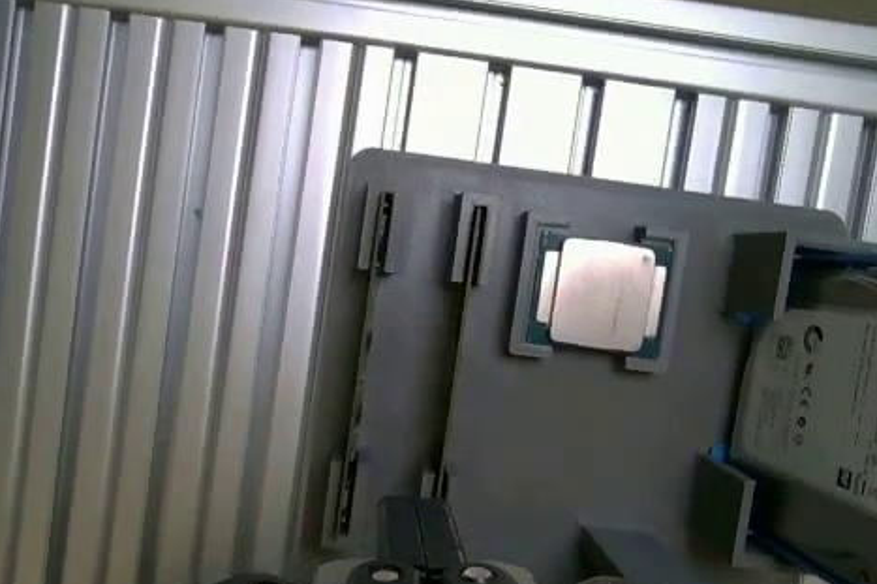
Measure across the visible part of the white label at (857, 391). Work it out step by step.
Actual size ≈ 5.9 cm
Edge pixels: (842, 497), (869, 315)
Apparent size = √((869 − 842)² + (497 − 315)²) = 184 px
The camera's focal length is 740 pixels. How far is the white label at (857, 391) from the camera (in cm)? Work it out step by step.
Distance = focal length × actual size ÷ apparent size = 740 × 5.9 ÷ 184 = 23.7 cm
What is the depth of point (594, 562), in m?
0.294
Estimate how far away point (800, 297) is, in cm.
27.0
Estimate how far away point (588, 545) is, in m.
0.301
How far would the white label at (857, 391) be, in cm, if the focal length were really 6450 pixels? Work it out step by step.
Distance = focal length × actual size ÷ apparent size = 6450 × 5.9 ÷ 184 = 206.8 cm
